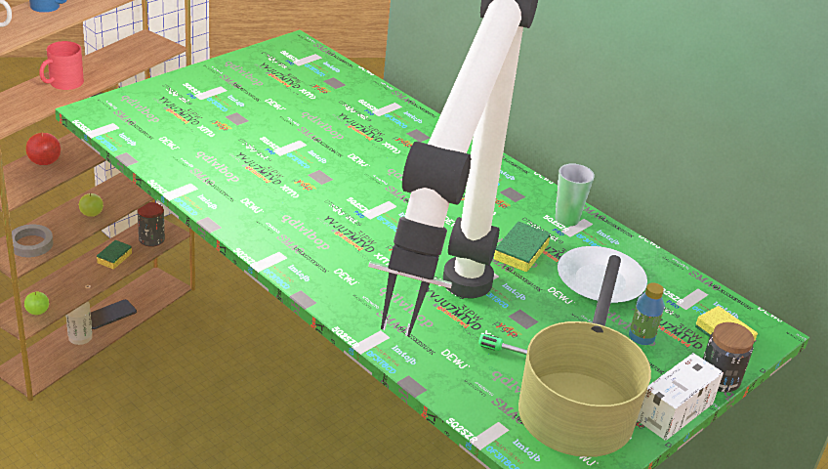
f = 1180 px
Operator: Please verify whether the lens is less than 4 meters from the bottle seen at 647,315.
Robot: yes
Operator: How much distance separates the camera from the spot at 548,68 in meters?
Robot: 2.86
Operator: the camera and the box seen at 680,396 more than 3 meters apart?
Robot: no
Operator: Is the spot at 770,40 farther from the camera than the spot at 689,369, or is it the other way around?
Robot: spot at 770,40
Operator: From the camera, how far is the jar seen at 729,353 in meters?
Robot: 1.98
